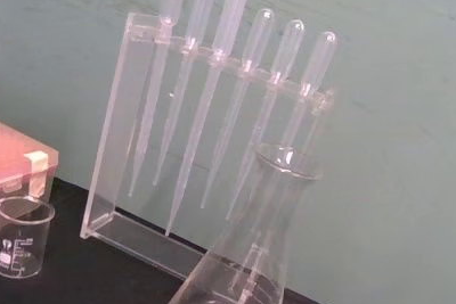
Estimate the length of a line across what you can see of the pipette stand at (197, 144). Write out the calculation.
True span ≈ 18.3 cm
Edges: (151, 263), (232, 55)
Span in pixels = √((232 - 151)² + (263 - 55)²) = 223 px
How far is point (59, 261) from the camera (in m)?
0.355
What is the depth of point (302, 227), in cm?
66.5
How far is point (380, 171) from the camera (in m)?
0.605
